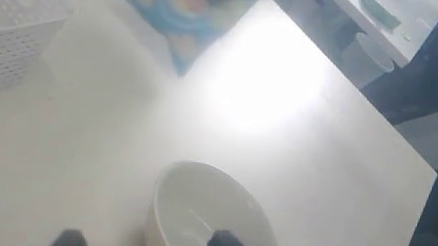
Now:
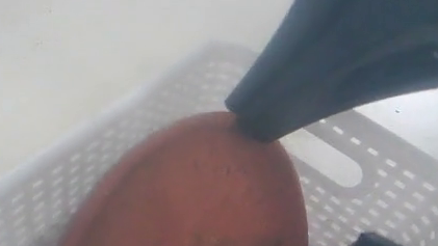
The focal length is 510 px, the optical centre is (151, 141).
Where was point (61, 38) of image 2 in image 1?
out of view
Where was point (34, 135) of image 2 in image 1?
out of view
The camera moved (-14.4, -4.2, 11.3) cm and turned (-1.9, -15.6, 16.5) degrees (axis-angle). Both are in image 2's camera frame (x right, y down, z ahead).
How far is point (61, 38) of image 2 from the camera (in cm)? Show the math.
In image 1: out of view, so can't triangulate
Depth by eye ≈ 41.8 cm
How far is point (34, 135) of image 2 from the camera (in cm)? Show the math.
In image 1: out of view, so can't triangulate
Depth by eye ≈ 34.3 cm
